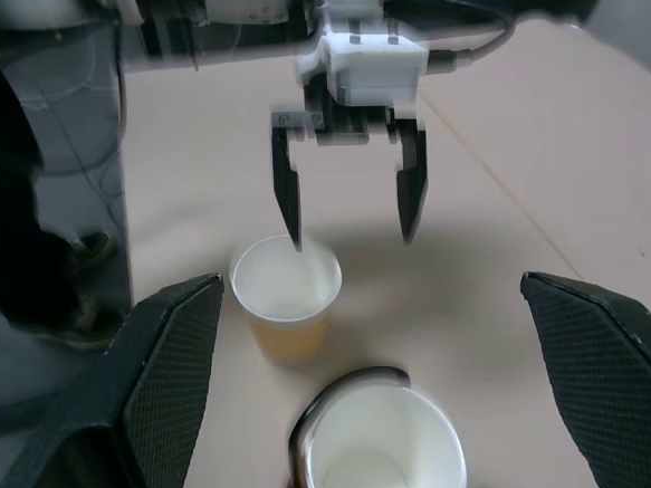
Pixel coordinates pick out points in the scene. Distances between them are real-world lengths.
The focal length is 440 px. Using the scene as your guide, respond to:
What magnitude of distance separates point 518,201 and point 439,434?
0.340 meters

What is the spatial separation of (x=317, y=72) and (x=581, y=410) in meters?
0.226

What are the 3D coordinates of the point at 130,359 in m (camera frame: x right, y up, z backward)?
(-0.028, -0.017, -0.064)

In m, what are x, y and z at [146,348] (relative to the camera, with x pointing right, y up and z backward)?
(-0.027, -0.016, -0.066)

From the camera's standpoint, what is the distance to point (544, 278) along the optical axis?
0.316 feet

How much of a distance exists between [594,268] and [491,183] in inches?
5.52

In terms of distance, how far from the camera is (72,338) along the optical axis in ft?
3.587

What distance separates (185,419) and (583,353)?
72 millimetres

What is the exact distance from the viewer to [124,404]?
5.8 centimetres

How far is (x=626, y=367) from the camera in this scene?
0.221 feet

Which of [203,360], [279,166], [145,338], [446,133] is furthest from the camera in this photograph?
[446,133]

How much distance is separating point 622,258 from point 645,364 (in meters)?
0.458

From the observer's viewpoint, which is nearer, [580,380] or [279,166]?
[580,380]

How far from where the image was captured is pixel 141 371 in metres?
0.063

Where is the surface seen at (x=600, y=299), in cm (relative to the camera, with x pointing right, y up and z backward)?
(4.8, -1.0, -7.7)

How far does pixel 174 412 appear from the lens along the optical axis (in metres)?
0.072

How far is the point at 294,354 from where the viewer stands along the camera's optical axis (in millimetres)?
331

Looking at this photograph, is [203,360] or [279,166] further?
[279,166]

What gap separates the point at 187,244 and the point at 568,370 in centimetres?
38.2

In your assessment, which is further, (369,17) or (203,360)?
(369,17)

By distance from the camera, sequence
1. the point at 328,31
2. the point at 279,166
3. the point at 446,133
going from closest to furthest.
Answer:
the point at 328,31 < the point at 279,166 < the point at 446,133

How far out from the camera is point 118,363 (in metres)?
0.064

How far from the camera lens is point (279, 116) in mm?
262
